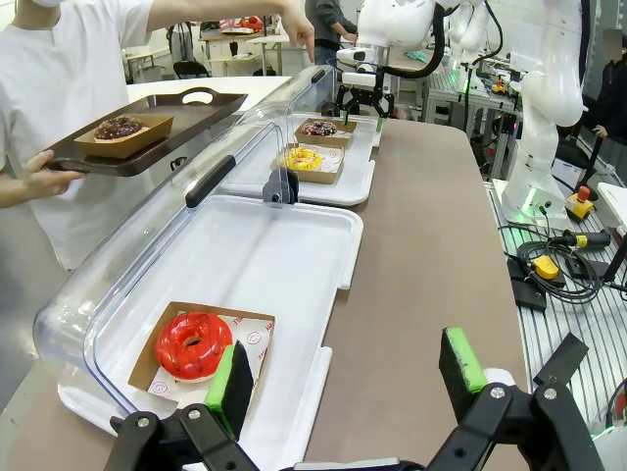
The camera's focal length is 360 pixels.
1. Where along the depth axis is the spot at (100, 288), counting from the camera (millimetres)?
The spot at (100, 288) sits about 256 millimetres away.
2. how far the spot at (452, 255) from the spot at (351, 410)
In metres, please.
Close to 0.315 metres.
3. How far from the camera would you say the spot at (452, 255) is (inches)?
It's 21.7 inches away.
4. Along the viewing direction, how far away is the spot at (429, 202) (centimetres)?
The spot at (429, 202) sits about 67.6 centimetres away.
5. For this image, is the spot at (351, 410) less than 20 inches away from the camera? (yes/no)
yes
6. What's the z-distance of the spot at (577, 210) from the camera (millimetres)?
About 861 millimetres.
